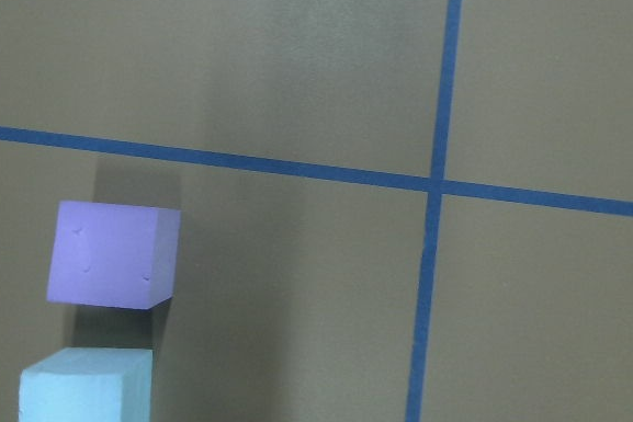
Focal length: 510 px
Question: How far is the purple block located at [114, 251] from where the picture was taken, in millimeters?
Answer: Approximately 301 mm

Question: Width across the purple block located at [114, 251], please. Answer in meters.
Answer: Approximately 0.078 m

